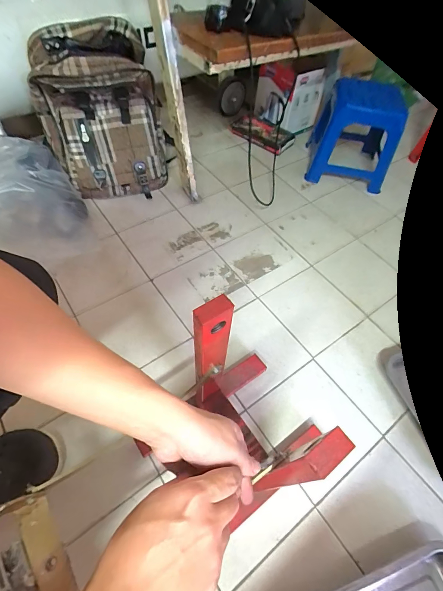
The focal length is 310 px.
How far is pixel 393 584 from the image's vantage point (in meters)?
0.472

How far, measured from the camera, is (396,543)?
1.659ft

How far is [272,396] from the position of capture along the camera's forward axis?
0.640 meters

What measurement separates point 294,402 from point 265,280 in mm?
315

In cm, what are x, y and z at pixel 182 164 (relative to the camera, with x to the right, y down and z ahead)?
(-11.6, -38.4, 89.7)

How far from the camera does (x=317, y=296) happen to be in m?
0.772

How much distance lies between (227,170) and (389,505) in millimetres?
955

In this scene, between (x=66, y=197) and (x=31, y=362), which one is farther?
(x=66, y=197)

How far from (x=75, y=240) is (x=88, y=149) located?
0.270 meters

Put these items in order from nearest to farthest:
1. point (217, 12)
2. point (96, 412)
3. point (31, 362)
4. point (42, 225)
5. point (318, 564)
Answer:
1. point (31, 362)
2. point (96, 412)
3. point (318, 564)
4. point (217, 12)
5. point (42, 225)

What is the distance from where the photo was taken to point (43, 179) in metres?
0.774

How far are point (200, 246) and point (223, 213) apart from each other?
0.445ft

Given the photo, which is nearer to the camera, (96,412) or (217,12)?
(96,412)

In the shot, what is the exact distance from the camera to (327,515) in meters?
0.524

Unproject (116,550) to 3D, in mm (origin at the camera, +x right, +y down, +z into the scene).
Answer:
(-74, 180, 216)

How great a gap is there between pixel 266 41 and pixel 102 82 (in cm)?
37.2

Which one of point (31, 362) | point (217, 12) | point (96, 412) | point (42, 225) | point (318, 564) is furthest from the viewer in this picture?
point (42, 225)

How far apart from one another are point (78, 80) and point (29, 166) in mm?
247

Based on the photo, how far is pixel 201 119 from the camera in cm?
116.7

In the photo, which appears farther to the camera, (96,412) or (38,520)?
(38,520)

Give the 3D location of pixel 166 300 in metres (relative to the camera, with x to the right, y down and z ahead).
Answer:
(-0.138, 0.013, 0.762)

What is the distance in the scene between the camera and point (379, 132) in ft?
3.271

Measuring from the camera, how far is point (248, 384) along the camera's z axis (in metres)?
0.645
